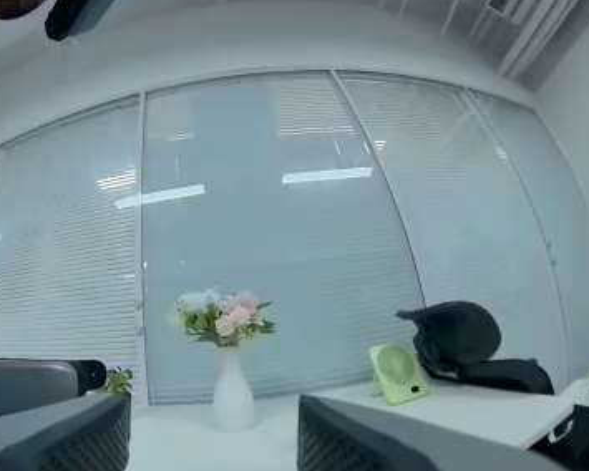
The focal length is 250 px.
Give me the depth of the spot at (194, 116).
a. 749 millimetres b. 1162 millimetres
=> b
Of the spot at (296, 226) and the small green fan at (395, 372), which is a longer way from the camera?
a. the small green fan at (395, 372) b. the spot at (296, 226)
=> b
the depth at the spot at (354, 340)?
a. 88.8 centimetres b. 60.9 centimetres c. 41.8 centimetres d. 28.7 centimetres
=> a
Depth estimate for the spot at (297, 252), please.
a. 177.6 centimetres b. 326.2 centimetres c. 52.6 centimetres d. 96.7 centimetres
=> d
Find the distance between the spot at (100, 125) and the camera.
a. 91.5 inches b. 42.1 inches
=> b
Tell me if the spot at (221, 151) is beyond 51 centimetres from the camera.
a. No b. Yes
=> b
